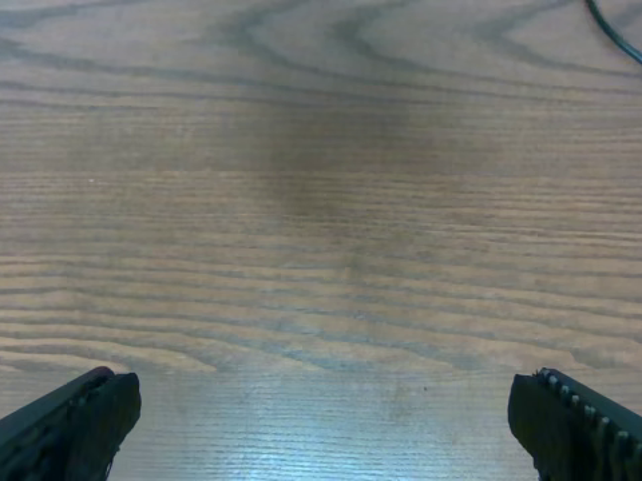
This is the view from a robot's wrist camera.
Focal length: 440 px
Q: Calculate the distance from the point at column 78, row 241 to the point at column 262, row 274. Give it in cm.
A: 13.8cm.
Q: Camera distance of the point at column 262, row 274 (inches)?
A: 12.1in.
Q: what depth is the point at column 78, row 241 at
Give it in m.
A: 0.317m.
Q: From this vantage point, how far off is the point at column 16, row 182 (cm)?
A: 32.6cm.
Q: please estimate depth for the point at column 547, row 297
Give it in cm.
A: 29.7cm.
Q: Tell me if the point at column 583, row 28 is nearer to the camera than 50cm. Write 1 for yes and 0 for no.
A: 1
